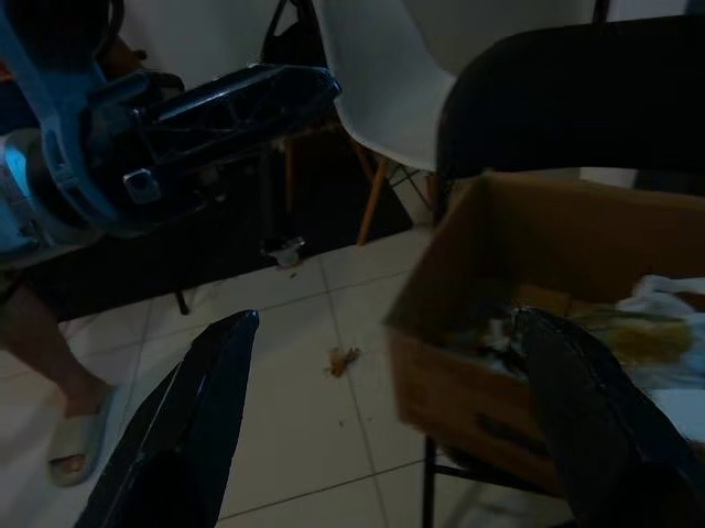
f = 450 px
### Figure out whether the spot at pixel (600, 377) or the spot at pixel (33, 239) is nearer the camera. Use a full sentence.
Of the spot at pixel (33, 239) and the spot at pixel (600, 377), the lower depth value goes to the spot at pixel (600, 377).

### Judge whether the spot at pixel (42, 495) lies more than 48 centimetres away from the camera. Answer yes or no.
Yes

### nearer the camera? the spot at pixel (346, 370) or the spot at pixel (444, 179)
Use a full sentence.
Of the two, the spot at pixel (346, 370) and the spot at pixel (444, 179), the one nearest the camera is the spot at pixel (444, 179).

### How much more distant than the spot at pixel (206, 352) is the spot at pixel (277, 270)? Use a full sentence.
Along the viewing axis, the spot at pixel (277, 270) lies beyond the spot at pixel (206, 352) by 127.0 centimetres.

